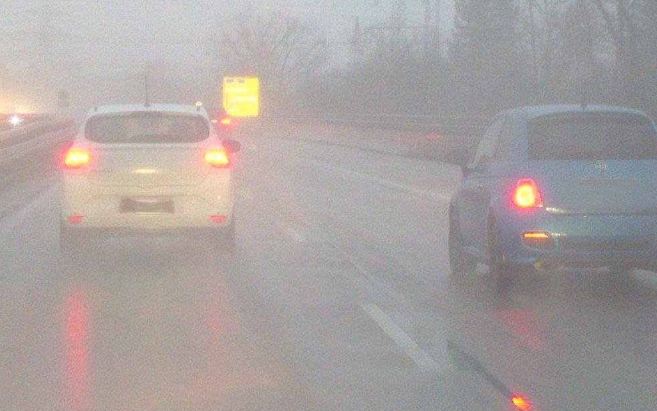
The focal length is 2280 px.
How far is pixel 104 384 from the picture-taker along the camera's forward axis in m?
20.8

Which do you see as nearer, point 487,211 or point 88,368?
point 487,211

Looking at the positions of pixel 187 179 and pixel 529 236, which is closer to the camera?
pixel 529 236

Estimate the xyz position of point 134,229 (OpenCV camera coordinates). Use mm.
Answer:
(-1781, 221, 20925)

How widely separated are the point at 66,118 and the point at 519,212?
18.5 feet

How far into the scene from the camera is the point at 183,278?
20.9 metres

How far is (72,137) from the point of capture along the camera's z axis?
20.9 metres

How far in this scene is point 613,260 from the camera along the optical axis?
1669cm

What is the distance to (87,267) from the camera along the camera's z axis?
2080 cm

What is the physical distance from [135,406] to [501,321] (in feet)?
17.1

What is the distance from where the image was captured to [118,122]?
20972 millimetres

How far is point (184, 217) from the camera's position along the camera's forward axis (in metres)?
21.0

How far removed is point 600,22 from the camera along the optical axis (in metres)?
16.8

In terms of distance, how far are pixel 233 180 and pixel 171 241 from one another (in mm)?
805

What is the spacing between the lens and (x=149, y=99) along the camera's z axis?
21019 mm

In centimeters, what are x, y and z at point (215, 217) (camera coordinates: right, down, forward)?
(-104, 12, 2101)

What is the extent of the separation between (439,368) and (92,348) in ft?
16.6

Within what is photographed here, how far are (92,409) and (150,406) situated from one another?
0.54 metres

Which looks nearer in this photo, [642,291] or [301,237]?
[642,291]

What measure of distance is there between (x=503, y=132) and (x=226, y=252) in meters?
4.72

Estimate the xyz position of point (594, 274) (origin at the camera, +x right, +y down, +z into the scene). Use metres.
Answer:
(1.94, 0.50, 16.75)
